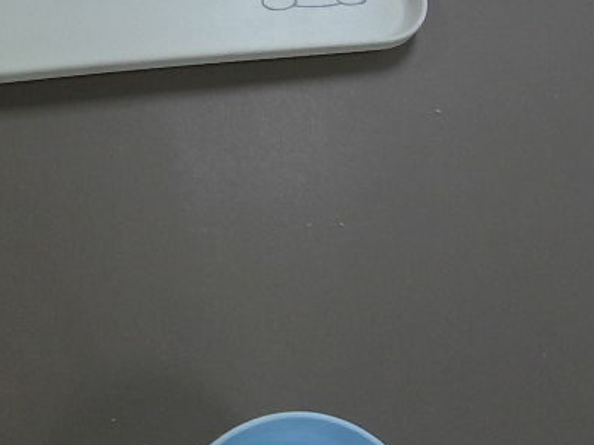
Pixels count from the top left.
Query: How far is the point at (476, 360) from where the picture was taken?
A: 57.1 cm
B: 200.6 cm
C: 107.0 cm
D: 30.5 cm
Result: D: 30.5 cm
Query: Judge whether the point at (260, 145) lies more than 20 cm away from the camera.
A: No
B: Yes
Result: B: Yes
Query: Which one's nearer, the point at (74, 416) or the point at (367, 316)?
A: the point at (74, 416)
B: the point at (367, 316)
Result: A: the point at (74, 416)
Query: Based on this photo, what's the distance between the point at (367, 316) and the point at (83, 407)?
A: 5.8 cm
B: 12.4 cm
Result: B: 12.4 cm
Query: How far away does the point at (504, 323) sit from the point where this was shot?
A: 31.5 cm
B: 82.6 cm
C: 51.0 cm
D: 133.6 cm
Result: A: 31.5 cm
